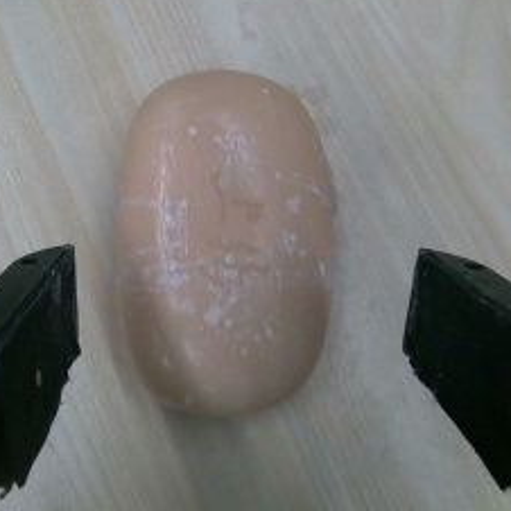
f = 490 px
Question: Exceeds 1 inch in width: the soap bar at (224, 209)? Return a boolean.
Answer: true

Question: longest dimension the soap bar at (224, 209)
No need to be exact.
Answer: 4 inches

